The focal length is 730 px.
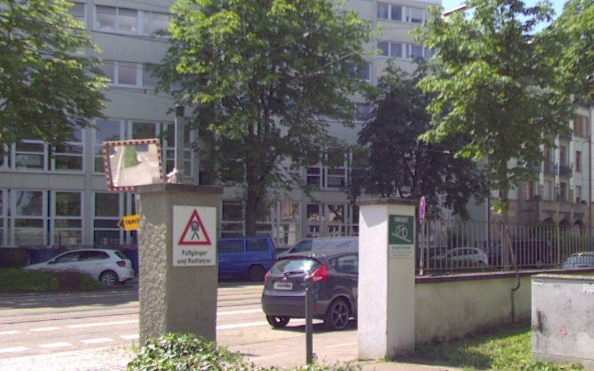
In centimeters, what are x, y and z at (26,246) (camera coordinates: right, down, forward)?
(-1334, 301, 3725)

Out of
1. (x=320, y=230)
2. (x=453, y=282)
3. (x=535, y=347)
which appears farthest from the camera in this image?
(x=320, y=230)

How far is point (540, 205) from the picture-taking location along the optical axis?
61.5 metres

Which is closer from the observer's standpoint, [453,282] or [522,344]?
[522,344]

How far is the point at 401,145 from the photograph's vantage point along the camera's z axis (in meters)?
39.9

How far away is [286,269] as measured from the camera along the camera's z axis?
14032 millimetres

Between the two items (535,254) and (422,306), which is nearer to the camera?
(422,306)

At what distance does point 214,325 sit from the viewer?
6575 millimetres

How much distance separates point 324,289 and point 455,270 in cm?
356

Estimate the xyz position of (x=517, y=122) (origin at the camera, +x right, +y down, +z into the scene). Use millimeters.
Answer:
(5852, -1618, 18941)

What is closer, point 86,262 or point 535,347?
point 535,347

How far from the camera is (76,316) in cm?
1633

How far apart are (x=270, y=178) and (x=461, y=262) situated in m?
23.8

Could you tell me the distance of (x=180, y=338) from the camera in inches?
492

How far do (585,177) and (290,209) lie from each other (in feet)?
128

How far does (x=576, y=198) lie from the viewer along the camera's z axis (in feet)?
234

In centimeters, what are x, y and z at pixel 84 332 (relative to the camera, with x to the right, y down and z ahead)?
(-381, 259, 1335)

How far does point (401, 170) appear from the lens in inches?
1574

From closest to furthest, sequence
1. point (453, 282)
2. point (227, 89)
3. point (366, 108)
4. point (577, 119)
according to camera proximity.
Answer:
1. point (453, 282)
2. point (577, 119)
3. point (227, 89)
4. point (366, 108)

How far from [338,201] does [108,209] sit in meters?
14.6

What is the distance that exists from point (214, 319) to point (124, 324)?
8649 mm

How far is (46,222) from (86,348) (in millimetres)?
27481

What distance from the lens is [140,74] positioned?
39.6 meters
